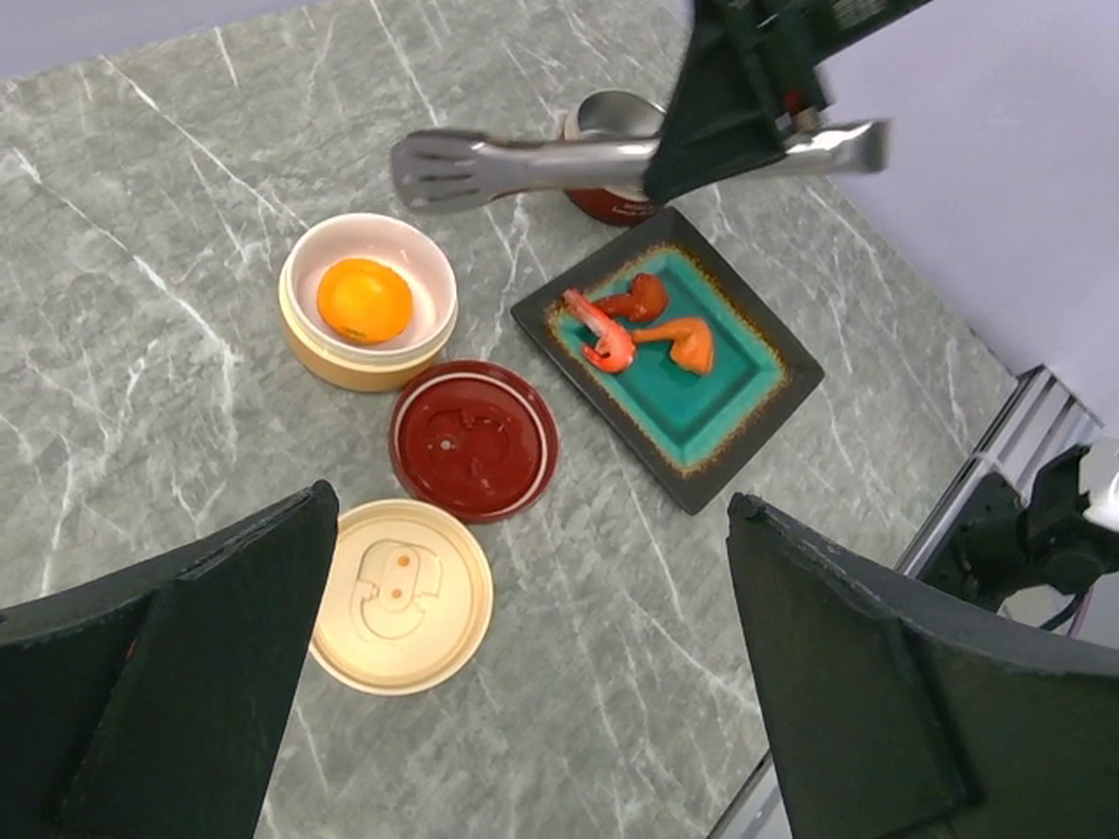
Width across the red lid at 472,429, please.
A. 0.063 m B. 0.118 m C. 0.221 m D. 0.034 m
B.
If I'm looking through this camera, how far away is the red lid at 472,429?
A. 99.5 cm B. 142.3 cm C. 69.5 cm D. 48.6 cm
D.
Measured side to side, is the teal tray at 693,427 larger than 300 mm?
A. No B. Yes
A.
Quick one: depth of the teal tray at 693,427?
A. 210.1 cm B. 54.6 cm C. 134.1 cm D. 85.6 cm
B.
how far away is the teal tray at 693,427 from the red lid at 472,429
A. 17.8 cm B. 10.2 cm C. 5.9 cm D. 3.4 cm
A.
